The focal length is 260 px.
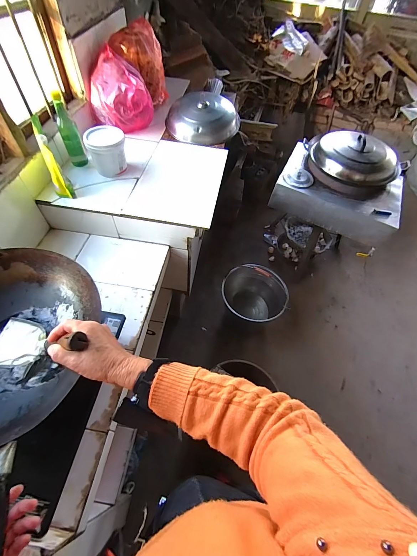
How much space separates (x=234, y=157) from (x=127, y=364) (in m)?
1.688

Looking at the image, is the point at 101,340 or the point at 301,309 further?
the point at 301,309

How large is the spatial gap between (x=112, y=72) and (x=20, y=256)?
2.891 ft

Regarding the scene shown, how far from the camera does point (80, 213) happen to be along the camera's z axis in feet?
3.016

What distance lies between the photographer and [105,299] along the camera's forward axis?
2.664ft

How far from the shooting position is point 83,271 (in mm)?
569

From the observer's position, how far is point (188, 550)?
0.210 meters

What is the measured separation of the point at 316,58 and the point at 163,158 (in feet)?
5.934

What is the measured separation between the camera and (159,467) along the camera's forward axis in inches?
43.84

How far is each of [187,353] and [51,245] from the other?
82.1 centimetres

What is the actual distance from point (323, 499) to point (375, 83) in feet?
9.497

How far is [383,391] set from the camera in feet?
4.413

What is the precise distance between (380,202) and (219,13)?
1964 mm

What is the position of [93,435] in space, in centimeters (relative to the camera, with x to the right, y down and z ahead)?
(-26.9, 36.8, 60.5)

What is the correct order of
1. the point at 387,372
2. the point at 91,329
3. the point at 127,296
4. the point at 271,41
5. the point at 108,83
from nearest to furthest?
1. the point at 91,329
2. the point at 127,296
3. the point at 108,83
4. the point at 387,372
5. the point at 271,41

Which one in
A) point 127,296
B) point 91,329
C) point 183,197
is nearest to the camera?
point 91,329

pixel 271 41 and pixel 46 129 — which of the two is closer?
pixel 46 129

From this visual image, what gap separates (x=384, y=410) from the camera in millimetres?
1305

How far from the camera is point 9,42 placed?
749mm

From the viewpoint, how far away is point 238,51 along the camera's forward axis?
195.4 cm

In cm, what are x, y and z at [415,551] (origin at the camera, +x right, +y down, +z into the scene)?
(10.8, 14.3, 13.5)

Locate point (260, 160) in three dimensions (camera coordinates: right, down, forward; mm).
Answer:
(389, -889, 1957)

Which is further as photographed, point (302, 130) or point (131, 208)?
point (302, 130)
